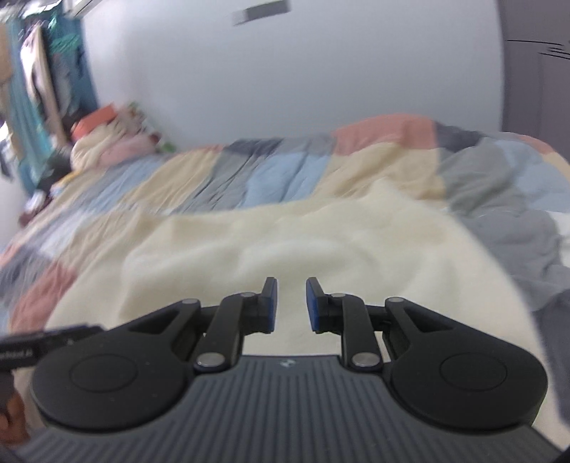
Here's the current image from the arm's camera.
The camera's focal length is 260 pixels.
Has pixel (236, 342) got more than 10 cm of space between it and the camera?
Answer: no
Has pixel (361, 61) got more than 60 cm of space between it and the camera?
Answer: yes
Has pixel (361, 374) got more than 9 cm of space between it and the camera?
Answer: no
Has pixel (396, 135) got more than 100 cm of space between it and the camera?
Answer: no
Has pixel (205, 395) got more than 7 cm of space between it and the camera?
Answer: no
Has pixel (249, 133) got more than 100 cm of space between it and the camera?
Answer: yes
